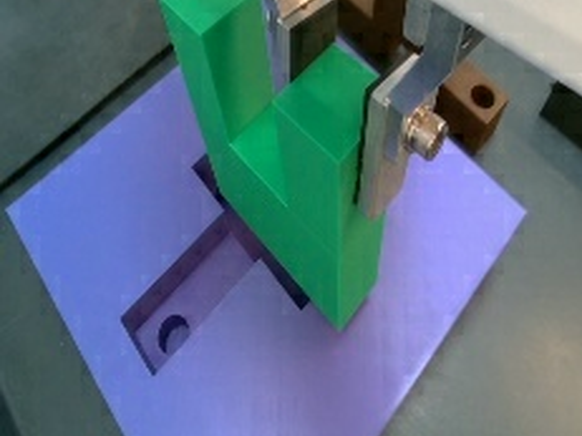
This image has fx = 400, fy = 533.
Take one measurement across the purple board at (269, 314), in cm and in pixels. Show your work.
Actual span ≈ 23.7 cm
Edges: (56, 172), (399, 401)
Apparent span = sqrt((399 - 56)^2 + (401 - 172)^2) = 412 px
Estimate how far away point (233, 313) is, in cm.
21.8
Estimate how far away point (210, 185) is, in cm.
27.6
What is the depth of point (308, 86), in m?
0.13
